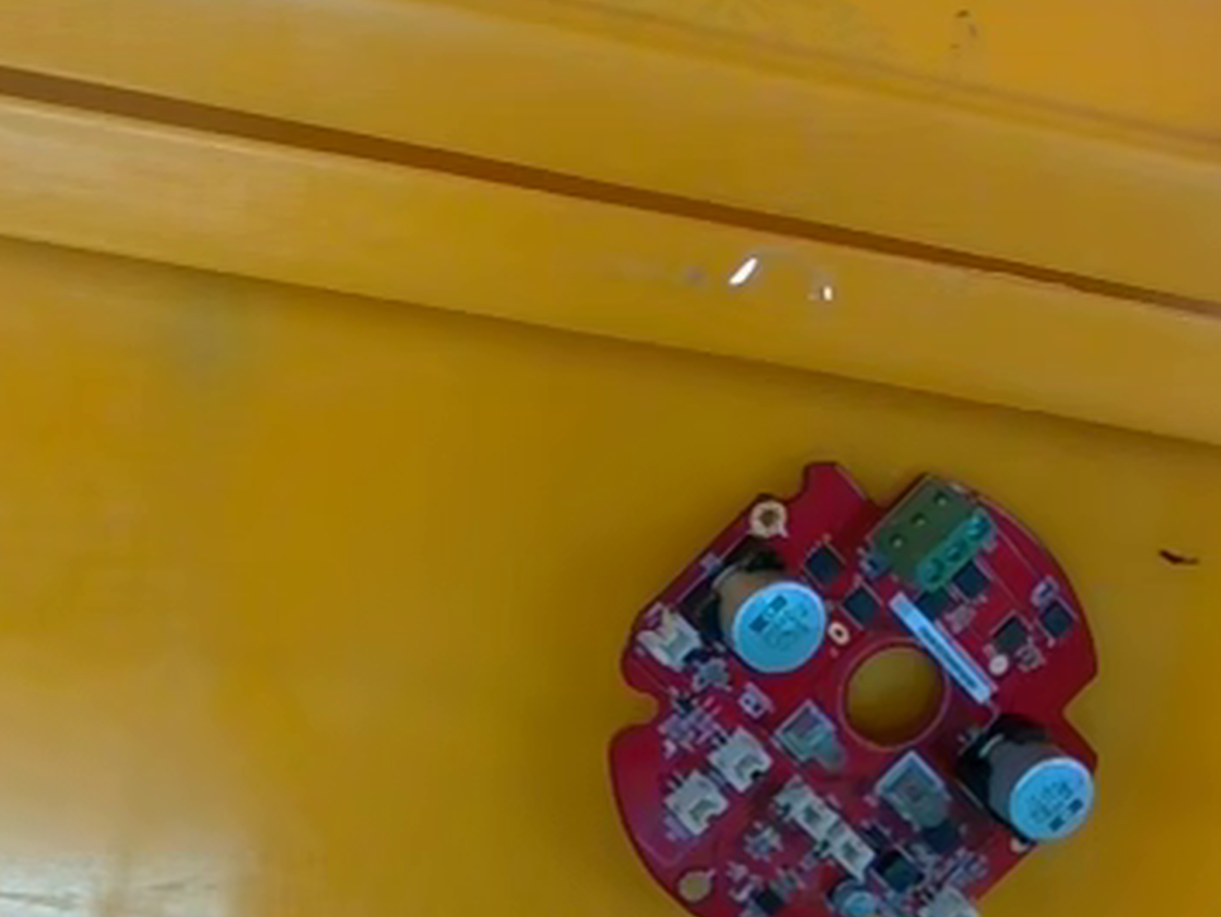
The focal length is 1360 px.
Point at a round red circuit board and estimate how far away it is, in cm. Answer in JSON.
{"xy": [750, 780], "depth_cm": 23.7}
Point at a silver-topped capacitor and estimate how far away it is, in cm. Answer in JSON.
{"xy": [1036, 787], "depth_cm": 23.3}
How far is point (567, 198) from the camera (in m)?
0.154
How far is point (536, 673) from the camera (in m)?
0.248
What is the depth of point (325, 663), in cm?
24.6
